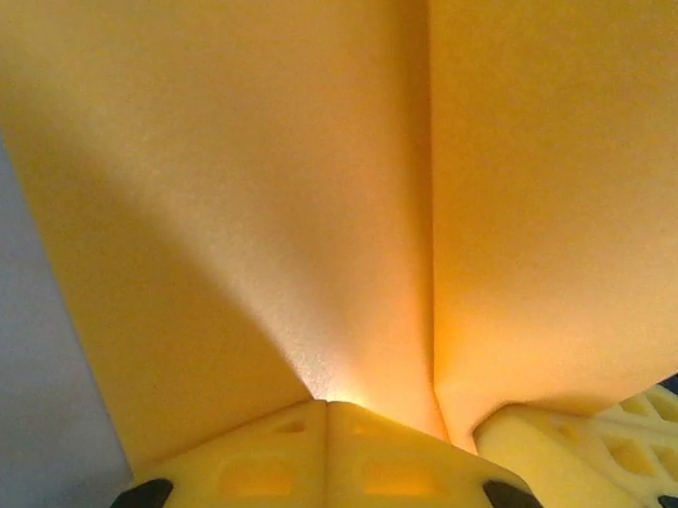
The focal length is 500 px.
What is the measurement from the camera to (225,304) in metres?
0.067

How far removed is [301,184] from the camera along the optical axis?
0.068 m

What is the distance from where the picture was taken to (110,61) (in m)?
0.046

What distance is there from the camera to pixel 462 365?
112 millimetres

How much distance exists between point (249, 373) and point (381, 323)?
1.11 inches

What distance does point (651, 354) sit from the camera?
0.099 metres

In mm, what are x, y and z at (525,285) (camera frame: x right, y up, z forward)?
(33, -6, 91)

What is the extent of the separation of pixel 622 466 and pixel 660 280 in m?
0.059

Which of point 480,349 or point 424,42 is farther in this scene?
point 480,349

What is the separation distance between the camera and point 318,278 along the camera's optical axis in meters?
0.078

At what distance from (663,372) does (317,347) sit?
0.235 ft

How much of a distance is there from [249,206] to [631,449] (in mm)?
112

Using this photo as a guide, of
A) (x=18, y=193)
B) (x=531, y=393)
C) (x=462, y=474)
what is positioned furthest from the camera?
(x=531, y=393)

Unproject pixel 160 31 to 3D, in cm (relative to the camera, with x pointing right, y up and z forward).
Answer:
(-1.7, 2.2, 4.7)

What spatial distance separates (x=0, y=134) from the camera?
0.042 m

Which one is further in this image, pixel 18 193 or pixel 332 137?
pixel 332 137

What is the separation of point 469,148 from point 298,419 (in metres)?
0.051

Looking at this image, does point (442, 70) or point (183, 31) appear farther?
point (442, 70)

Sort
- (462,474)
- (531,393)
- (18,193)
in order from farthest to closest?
1. (531,393)
2. (462,474)
3. (18,193)

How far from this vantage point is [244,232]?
0.212ft

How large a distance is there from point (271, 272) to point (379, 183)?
0.86 inches

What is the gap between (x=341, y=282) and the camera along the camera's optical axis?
0.082 meters

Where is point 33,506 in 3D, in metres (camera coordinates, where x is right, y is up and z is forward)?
(-0.038, -0.031, 0.061)
